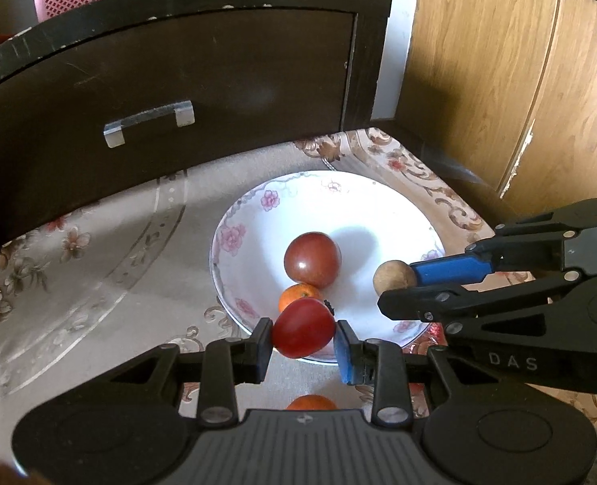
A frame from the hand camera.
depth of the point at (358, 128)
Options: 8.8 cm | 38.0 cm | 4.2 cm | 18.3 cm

38.0 cm

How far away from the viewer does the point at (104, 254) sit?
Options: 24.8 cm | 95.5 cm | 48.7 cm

24.8 cm

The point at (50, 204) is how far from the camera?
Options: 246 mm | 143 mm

246 mm

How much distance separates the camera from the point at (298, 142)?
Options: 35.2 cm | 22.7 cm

35.2 cm

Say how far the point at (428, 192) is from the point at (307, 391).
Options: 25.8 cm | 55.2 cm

25.8 cm

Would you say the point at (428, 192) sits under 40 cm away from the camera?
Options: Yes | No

Yes

